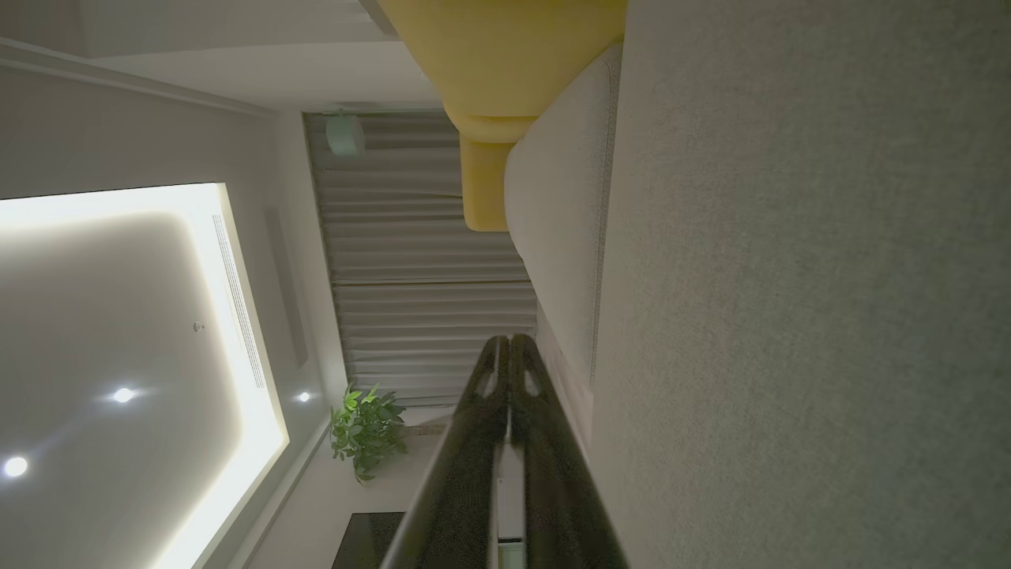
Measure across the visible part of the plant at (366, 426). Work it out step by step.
True size: about 75.4 cm
Edge pixels: (365, 393), (370, 479)
Size in the image = sqrt((370 - 365)^2 + (479 - 393)^2) = 86 px
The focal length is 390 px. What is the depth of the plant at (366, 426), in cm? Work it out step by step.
Distance = focal length * true size / size in the image = 390 * 75.4 / 86 = 341.9 cm
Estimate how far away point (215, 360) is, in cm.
292.2
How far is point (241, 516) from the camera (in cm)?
285.2
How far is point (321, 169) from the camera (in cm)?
360.8
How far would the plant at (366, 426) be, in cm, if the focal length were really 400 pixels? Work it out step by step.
Distance = focal length * true size / size in the image = 400 * 75.4 / 86 = 350.7 cm
